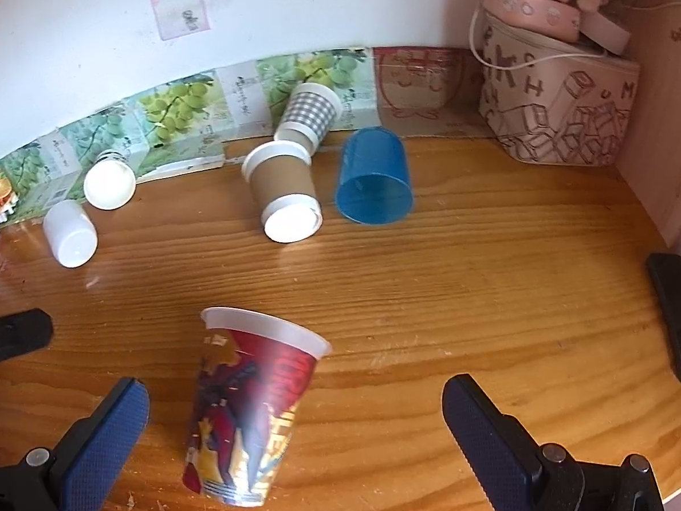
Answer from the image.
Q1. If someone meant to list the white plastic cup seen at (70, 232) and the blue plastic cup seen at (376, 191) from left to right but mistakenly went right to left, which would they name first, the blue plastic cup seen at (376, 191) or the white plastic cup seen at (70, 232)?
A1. the blue plastic cup

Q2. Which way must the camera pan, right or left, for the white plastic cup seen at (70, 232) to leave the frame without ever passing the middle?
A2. right

